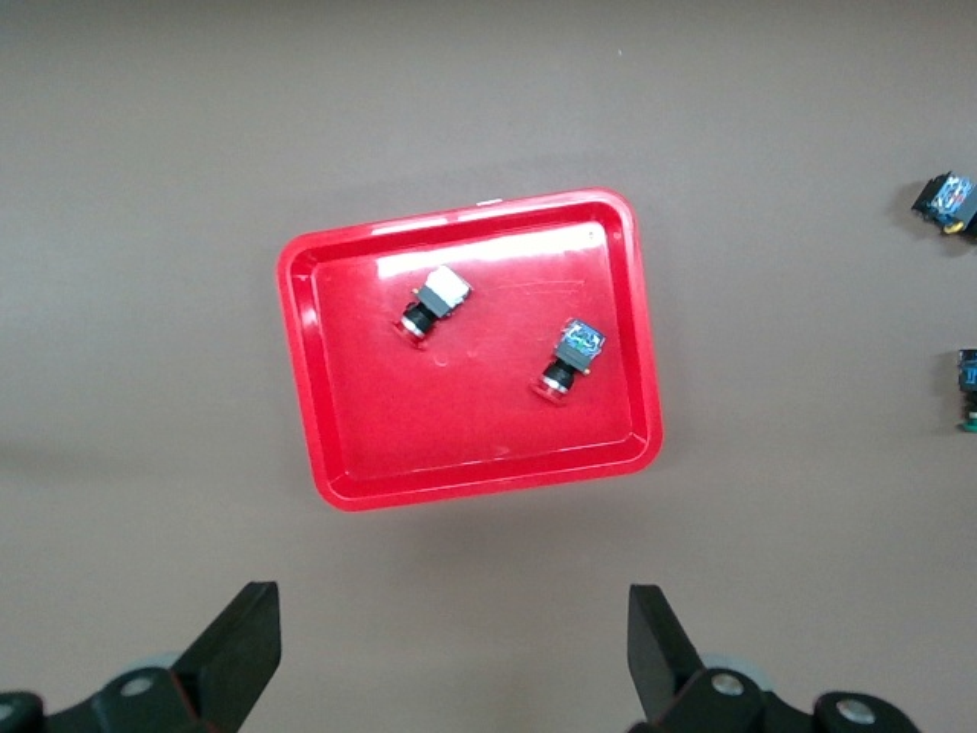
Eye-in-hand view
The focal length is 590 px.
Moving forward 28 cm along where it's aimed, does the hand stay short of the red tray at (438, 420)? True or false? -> true
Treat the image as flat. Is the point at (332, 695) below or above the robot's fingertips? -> In the image, the point at (332, 695) is below the robot's fingertips.
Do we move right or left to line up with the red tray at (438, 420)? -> Should be left.
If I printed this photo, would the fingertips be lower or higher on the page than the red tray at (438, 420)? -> In the photo, the fingertips appear lower than the red tray at (438, 420).
